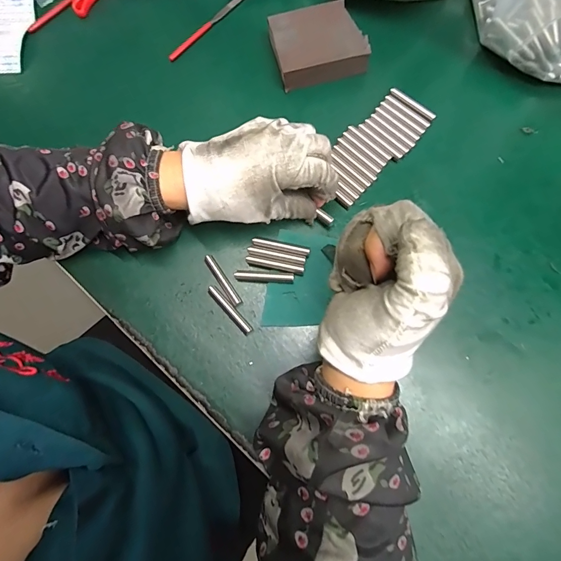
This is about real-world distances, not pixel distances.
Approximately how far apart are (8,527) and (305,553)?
148 millimetres

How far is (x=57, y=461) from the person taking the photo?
0.671 feet

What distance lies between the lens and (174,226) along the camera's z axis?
30.3 centimetres

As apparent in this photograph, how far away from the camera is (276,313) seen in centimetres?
28.8

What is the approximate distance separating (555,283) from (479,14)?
0.267 m

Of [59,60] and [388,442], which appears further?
[59,60]

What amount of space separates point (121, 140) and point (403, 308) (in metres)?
0.222

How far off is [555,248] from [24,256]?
422 millimetres

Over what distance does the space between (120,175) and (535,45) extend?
35.4 cm

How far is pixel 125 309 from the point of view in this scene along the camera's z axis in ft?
0.975

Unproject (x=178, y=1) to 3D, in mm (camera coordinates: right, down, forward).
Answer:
(-112, -307, 381)

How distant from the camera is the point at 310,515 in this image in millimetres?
203

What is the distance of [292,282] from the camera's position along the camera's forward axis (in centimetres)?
29.3

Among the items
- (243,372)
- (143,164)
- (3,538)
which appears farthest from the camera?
(243,372)

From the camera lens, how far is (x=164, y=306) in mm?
297

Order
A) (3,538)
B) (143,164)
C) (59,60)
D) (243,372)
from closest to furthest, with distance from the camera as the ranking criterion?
1. (3,538)
2. (143,164)
3. (243,372)
4. (59,60)

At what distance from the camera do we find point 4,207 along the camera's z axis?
0.832ft

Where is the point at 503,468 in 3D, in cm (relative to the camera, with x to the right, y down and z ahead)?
(15.3, 12.8, 25.8)

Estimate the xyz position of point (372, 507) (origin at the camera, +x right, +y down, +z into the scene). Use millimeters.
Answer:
(47, 114, 193)

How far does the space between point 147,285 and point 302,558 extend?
0.212 metres

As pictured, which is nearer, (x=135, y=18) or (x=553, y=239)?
(x=553, y=239)

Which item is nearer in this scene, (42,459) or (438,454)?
(42,459)

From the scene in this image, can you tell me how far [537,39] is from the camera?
0.290 m
